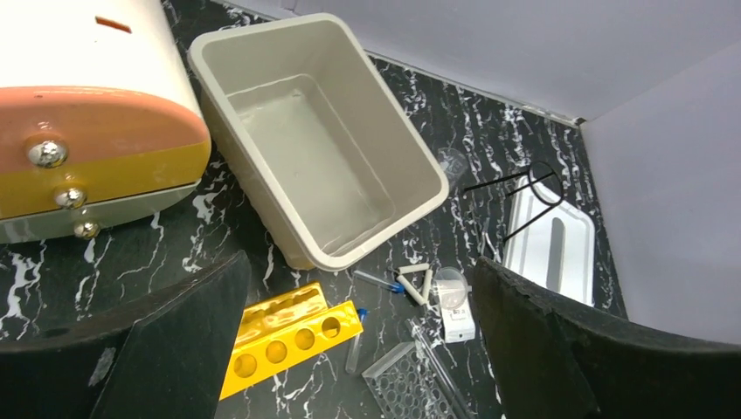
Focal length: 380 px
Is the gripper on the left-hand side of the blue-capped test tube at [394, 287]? Yes
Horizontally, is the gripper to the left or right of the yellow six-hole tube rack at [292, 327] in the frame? Right
